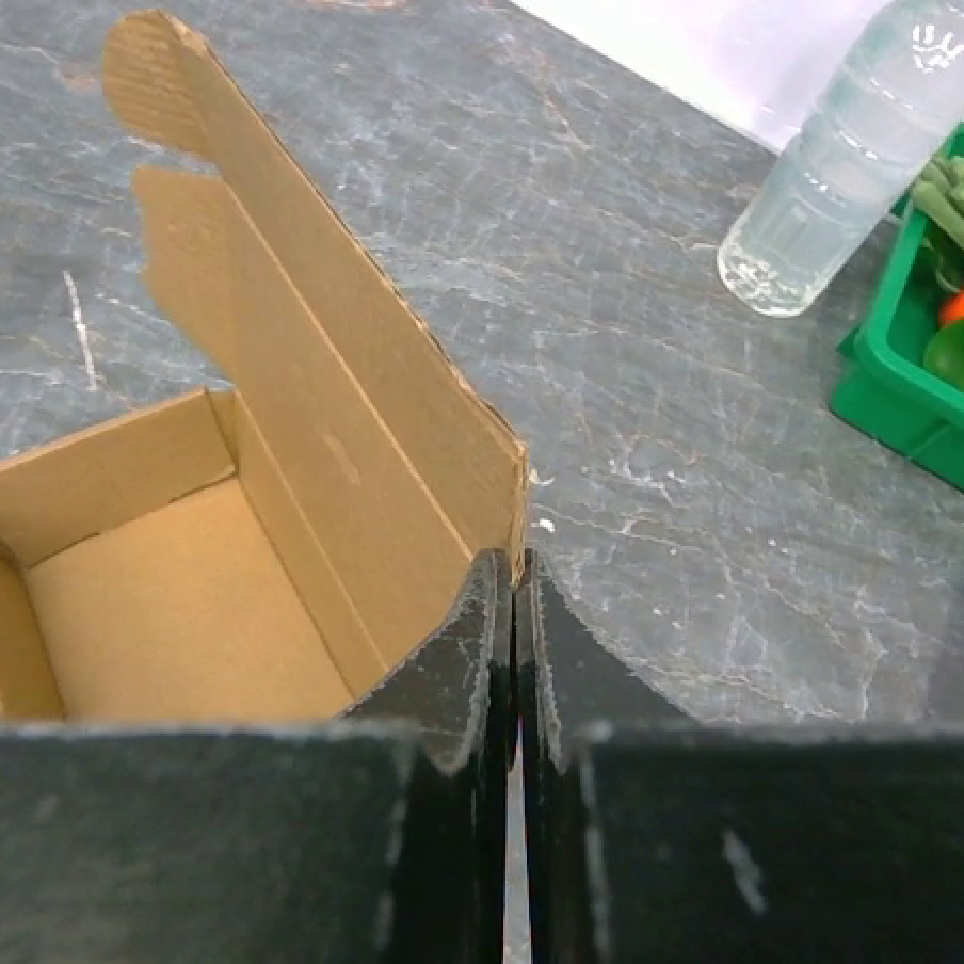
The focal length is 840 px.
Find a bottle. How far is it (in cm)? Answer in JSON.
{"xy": [916, 73], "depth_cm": 37.4}
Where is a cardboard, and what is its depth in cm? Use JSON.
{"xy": [237, 555], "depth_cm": 33.7}
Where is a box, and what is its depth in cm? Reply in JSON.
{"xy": [886, 395], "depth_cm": 43.7}
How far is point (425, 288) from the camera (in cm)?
44.0
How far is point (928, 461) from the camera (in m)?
0.46
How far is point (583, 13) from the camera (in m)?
0.59
